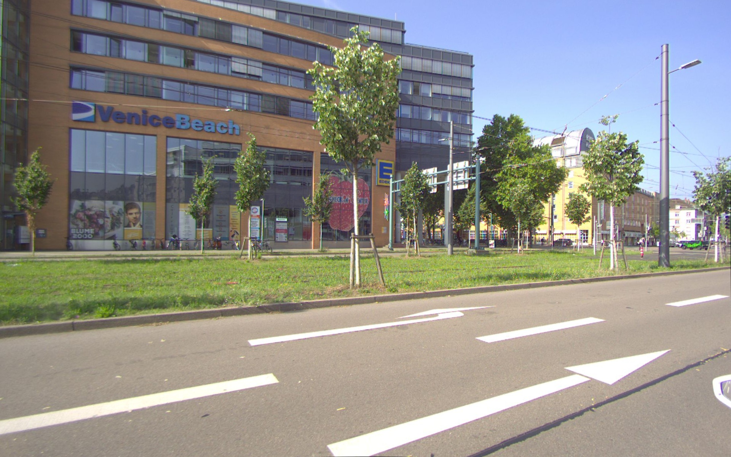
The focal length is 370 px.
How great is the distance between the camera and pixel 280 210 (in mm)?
47084

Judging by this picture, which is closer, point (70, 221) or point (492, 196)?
point (70, 221)

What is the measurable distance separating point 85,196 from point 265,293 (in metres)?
35.2

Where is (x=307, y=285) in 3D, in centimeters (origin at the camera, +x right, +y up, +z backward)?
(-151, -131, -933)

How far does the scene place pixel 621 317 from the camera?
6.60m

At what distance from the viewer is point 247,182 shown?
62.8 ft

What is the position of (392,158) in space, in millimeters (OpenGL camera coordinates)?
(2981, 8748, -46810)

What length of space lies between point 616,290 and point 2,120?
1625 inches

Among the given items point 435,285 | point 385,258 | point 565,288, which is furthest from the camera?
point 385,258

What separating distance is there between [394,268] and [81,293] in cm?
1032

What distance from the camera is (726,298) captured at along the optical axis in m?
8.74

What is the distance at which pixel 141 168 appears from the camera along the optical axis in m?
35.2

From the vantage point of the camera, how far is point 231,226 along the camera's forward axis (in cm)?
3811

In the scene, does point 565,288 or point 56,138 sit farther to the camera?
point 56,138

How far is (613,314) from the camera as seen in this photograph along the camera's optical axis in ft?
22.6

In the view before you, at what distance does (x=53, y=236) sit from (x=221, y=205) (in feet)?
45.6

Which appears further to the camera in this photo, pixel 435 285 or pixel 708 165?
pixel 708 165

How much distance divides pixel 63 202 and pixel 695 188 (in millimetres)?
47038

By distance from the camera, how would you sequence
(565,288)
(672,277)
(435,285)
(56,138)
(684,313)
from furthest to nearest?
(56,138)
(672,277)
(565,288)
(435,285)
(684,313)

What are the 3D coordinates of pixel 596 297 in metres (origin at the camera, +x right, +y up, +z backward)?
(5.23, -1.45, -8.58)

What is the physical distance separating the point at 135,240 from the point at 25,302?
32.0 m

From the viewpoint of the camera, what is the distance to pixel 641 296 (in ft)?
28.5

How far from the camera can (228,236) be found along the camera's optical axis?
37987 mm
